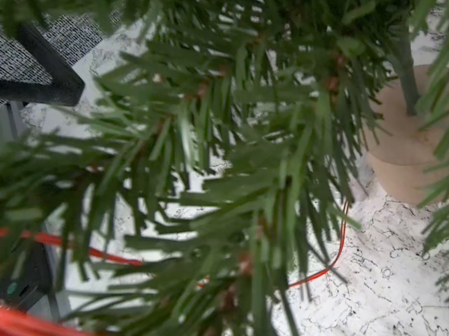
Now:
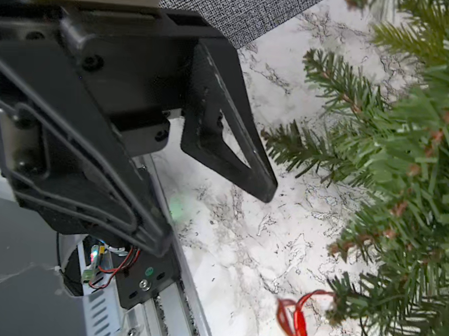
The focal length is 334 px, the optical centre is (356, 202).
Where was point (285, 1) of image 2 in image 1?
out of view
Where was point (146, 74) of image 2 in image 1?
out of view
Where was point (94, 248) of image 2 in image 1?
out of view
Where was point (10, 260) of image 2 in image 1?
out of view
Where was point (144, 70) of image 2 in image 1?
out of view
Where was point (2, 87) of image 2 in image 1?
out of view
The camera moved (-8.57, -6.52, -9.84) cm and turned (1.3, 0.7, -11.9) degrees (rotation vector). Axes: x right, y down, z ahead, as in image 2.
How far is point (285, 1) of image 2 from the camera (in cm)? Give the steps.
Match in image 1: out of view, so can't triangulate
Estimated depth ≈ 68.0 cm
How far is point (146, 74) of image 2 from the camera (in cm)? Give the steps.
Match in image 1: out of view, so can't triangulate
Estimated depth ≈ 15.5 cm
